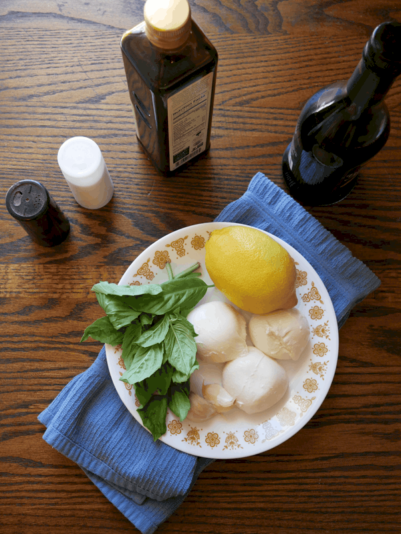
The blue kitchen towel at (305, 242) lies at a distance from the salt shaker at (85, 172) of about 0.217 m.
Relative to the camera, the lemon at (251, 269) sits at a depth of 0.470 m.
Seen from the camera, the salt shaker at (85, 172) lies at a depth of 0.511 m.
The picture puts the blue kitchen towel at (305, 242) at a depth of 0.546 m.
A straight line from the white cheese ball at (254, 381) to point (266, 115) would be 0.272 m long.
The depth of the white cheese ball at (254, 381) is 0.485 m.
